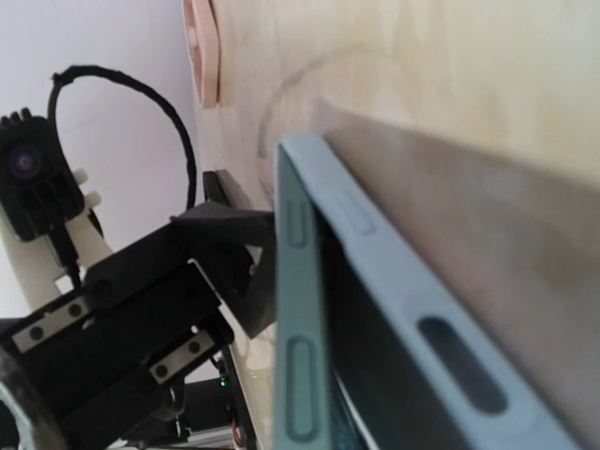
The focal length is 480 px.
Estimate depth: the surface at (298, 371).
about 2.5 in

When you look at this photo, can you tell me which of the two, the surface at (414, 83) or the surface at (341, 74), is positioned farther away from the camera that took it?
the surface at (341, 74)

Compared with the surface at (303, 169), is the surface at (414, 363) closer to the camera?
yes

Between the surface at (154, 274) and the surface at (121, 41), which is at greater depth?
the surface at (121, 41)

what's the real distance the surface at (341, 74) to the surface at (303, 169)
about 1.1 in

